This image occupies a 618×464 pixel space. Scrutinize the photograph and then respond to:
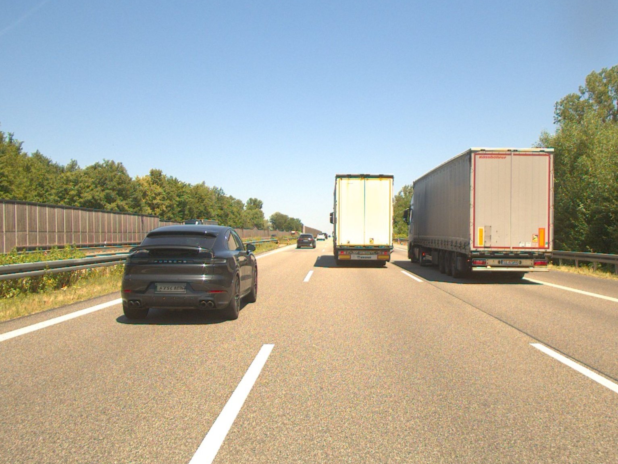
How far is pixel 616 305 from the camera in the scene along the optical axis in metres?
13.6

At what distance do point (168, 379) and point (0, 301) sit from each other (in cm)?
857

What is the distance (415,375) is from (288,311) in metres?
5.96

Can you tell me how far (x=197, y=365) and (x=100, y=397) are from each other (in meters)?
1.58

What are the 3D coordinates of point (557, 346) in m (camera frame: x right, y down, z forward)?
(3.43, 1.50, 8.88)

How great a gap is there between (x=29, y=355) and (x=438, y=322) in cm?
642

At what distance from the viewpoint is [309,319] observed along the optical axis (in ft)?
38.3

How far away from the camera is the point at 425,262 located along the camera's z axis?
97.1 feet

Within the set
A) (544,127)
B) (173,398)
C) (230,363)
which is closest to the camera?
(173,398)

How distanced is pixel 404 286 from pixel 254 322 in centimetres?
822

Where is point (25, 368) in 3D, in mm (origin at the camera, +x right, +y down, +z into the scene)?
(-3236, 1487, 7542)

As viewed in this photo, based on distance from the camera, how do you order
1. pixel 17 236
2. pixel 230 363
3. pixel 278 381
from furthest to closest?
pixel 17 236 → pixel 230 363 → pixel 278 381

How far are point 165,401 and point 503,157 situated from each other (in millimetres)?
14897

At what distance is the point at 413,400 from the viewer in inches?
234

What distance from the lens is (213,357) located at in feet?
26.8

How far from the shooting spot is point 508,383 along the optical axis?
6.63 m

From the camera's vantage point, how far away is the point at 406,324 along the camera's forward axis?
10.9 metres

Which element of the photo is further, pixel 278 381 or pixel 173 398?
pixel 278 381

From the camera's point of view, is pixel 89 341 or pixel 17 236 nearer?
pixel 89 341

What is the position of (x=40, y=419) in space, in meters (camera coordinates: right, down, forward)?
(-2.27, 1.51, 5.60)

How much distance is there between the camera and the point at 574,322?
11.1m

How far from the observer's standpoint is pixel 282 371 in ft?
23.9

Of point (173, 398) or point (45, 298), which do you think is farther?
point (45, 298)
